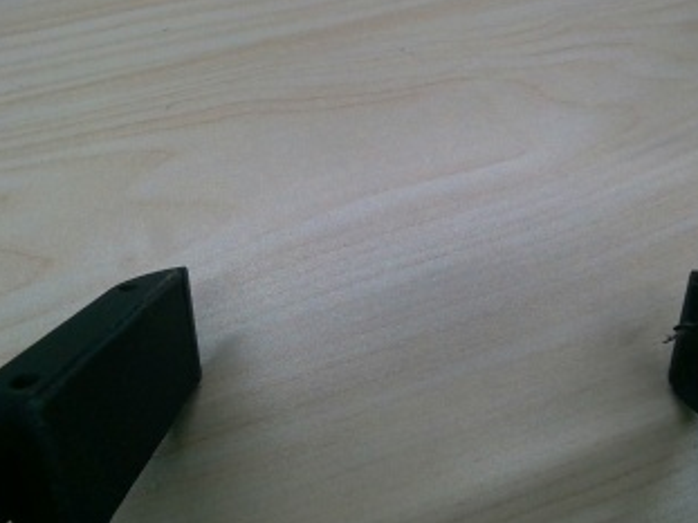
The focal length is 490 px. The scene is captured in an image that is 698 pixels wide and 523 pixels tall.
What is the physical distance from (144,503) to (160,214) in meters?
0.064

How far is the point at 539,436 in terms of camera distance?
9.5 cm

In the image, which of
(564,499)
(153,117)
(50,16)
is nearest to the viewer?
(564,499)

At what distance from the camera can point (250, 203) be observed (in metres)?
0.123

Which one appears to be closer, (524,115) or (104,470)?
(104,470)

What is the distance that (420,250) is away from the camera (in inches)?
4.46

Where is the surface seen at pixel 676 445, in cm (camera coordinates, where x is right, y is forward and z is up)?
(6.6, 9.2, -3.7)

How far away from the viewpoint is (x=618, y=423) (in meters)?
0.095

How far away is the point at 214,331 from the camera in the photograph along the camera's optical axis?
0.360 feet

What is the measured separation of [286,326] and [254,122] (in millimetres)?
59

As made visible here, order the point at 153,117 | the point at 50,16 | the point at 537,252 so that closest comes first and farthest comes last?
1. the point at 537,252
2. the point at 153,117
3. the point at 50,16

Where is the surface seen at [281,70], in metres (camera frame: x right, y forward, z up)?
(-0.019, 0.141, 0.055)

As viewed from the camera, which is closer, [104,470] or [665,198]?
[104,470]

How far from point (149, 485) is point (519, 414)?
75mm

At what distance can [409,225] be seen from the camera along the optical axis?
116 mm

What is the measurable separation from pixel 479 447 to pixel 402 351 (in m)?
0.025

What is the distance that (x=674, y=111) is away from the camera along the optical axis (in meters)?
0.125

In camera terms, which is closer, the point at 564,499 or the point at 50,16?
the point at 564,499

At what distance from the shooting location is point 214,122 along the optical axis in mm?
134

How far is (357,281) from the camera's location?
0.366ft

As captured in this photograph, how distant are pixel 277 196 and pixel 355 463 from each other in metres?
0.065

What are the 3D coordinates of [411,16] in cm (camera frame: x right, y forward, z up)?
(1.9, 14.8, 7.5)

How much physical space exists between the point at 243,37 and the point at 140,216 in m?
0.064
